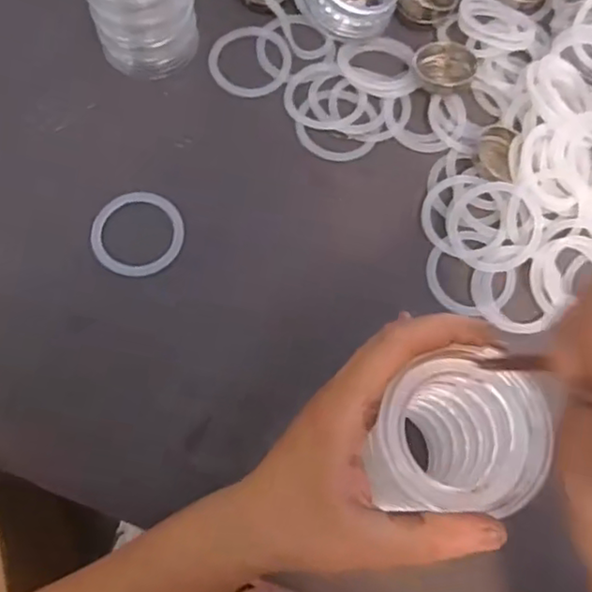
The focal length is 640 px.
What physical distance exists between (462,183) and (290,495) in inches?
10.55

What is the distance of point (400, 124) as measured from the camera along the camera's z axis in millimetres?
452

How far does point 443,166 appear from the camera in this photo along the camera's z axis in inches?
17.55

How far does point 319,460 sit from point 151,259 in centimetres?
21.1

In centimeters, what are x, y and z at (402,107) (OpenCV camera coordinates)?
(7.6, -13.6, 45.6)

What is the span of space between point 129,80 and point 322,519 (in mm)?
357

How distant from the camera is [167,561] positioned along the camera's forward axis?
26.6 cm

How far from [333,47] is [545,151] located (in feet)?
0.558

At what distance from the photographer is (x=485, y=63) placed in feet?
1.530

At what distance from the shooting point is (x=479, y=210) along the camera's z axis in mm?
437

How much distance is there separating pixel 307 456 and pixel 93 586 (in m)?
0.116

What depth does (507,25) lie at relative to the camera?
1.554 ft

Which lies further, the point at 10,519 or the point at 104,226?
the point at 10,519

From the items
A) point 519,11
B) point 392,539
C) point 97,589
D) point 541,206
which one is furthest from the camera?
point 519,11

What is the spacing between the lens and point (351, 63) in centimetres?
46.6

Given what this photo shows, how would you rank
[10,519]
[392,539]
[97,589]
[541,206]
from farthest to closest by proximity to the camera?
[10,519] > [541,206] > [97,589] > [392,539]

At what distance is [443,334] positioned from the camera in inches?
9.85

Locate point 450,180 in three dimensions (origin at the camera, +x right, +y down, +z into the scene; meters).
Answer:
(0.107, -0.080, 0.440)

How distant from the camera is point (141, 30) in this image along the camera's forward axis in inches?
17.00

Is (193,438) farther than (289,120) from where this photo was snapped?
No

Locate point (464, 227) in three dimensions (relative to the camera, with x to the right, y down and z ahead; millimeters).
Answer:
(113, -46, 427)

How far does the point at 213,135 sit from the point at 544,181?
0.230 meters
